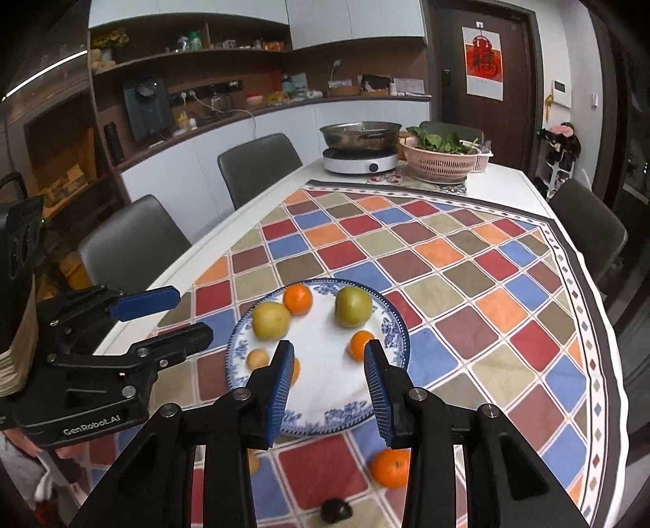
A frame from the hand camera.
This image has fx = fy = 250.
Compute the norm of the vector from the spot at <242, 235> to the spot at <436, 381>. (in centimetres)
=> 46.7 cm
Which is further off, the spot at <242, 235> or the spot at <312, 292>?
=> The spot at <242, 235>
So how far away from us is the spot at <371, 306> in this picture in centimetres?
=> 29.2 cm
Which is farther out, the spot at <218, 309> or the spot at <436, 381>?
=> The spot at <218, 309>
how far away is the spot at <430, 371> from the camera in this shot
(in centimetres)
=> 24.9 cm
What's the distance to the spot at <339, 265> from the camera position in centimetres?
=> 40.3 cm
